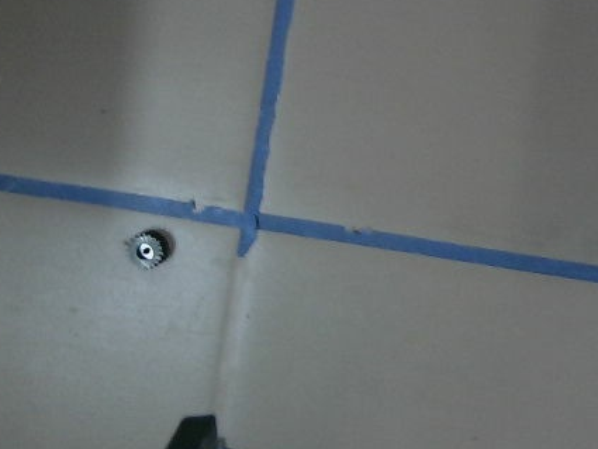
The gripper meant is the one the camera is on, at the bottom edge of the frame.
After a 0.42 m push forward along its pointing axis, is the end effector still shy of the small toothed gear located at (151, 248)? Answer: no
